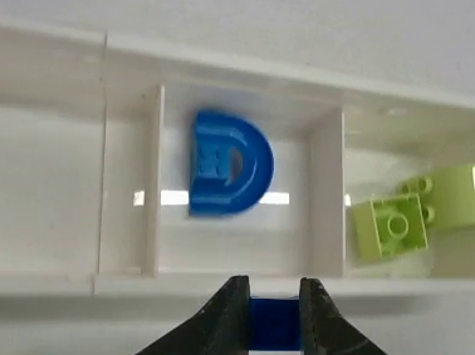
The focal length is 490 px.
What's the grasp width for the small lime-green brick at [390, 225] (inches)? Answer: 1.4
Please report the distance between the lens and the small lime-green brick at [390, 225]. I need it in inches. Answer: 10.6
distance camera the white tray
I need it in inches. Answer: 9.0
